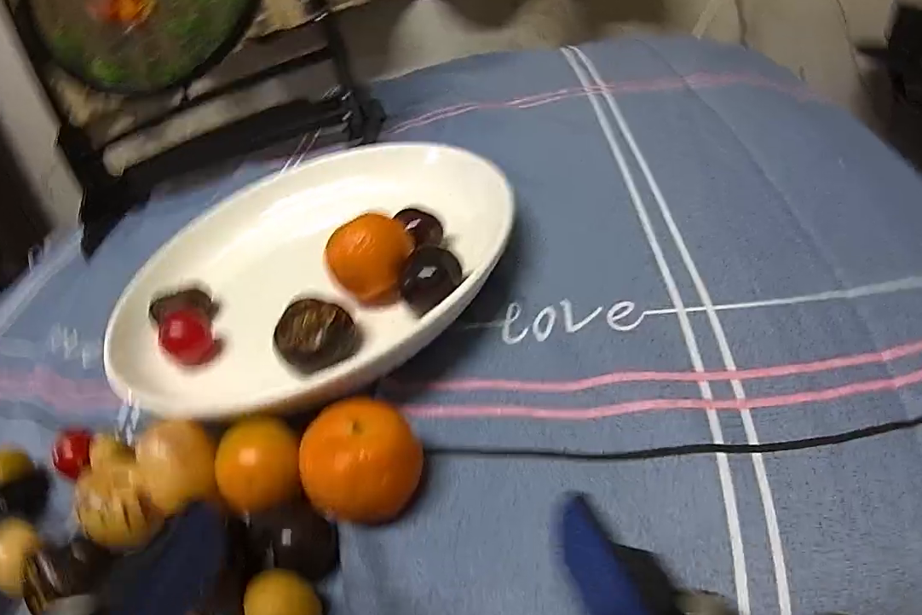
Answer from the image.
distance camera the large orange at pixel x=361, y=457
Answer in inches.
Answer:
6.8 inches
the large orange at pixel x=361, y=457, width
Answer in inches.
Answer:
1.8 inches
